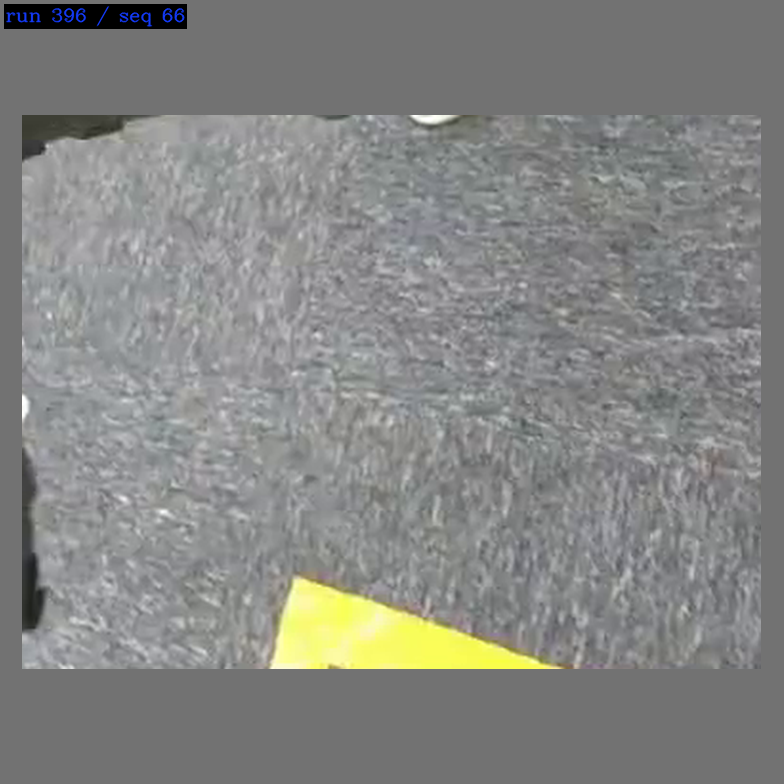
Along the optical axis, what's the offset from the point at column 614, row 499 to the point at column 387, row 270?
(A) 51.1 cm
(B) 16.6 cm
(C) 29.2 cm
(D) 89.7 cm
B
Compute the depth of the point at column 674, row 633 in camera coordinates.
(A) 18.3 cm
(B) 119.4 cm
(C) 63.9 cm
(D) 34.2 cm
C
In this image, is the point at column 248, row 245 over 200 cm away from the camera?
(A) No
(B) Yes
A
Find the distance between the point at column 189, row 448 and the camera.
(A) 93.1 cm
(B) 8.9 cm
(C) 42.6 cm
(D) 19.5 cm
A
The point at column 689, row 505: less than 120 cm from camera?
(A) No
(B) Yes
B
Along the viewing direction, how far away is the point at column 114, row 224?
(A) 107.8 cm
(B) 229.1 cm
A
